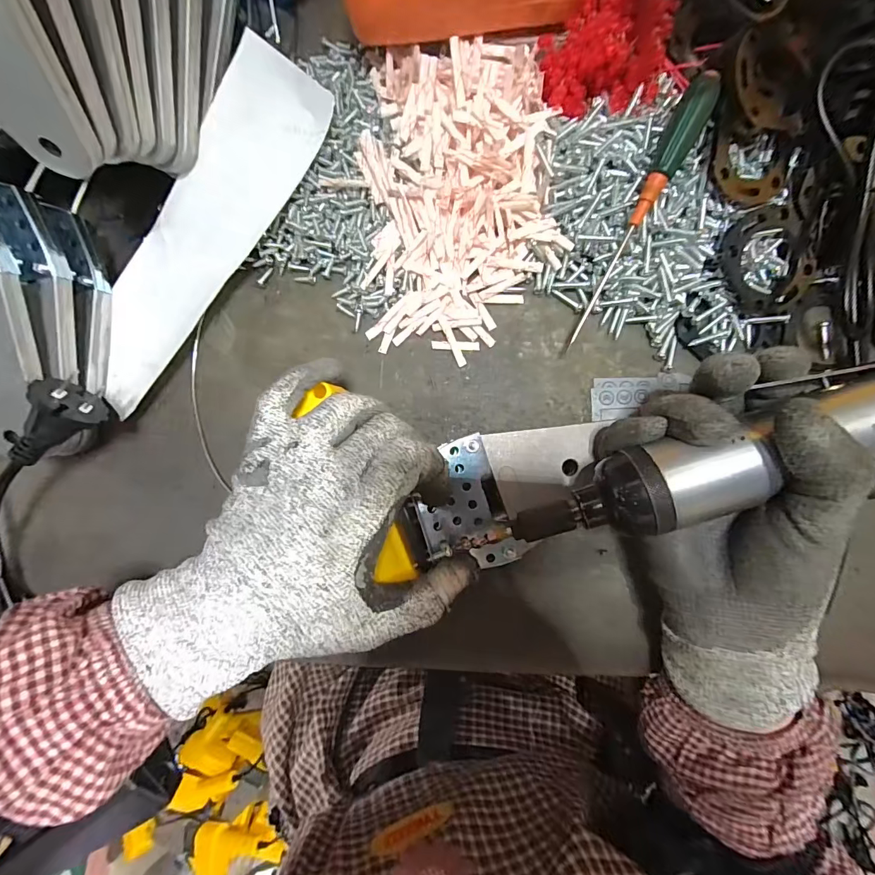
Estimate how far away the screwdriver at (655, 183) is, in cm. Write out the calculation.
Edge pixels: (705, 70), (564, 353)
True span parallel to the image plane ≈ 17.7 cm
Span in pixels = sqrt((705 - 564)^2 + (353 - 70)^2) = 316 px
Focal length ≈ 420 px
Distance = focal length * true span / span in pixels = 420 * 17.7 / 316 = 23.5 cm
